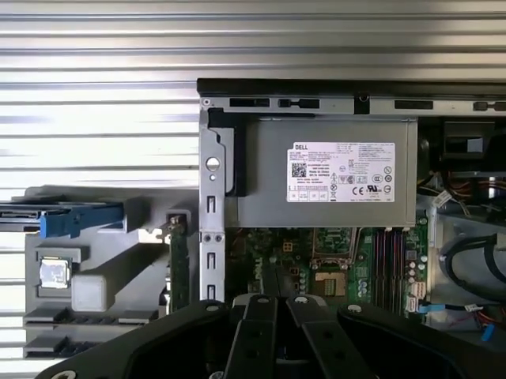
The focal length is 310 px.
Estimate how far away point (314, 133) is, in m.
0.22
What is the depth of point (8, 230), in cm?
22.5
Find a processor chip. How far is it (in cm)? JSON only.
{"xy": [55, 268], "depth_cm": 36.2}
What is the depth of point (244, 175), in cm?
22.0
